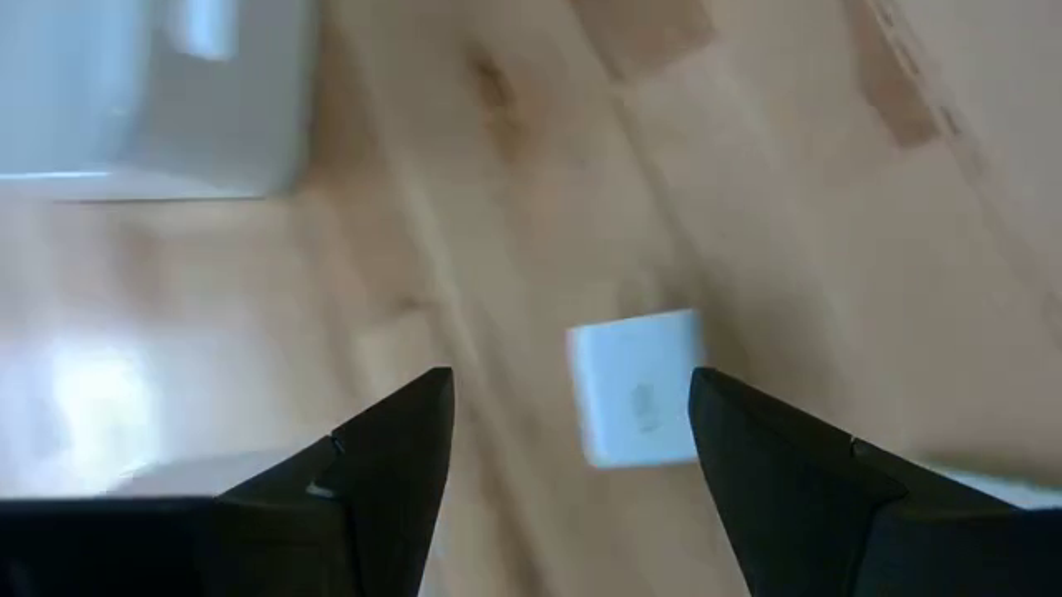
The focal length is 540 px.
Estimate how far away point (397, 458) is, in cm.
7.3
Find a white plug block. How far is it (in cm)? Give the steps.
Location: (636, 357)
Opposite edges: (631, 319), (654, 465)
Span in the image = √((654 − 631)² + (465 − 319)²) = 148 px
Actual span ≈ 4.4 cm
Depth = focal length × actual span / span in the image = 540 × 4.4 / 148 = 16.1 cm
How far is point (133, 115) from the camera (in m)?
0.165
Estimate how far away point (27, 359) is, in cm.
28.6
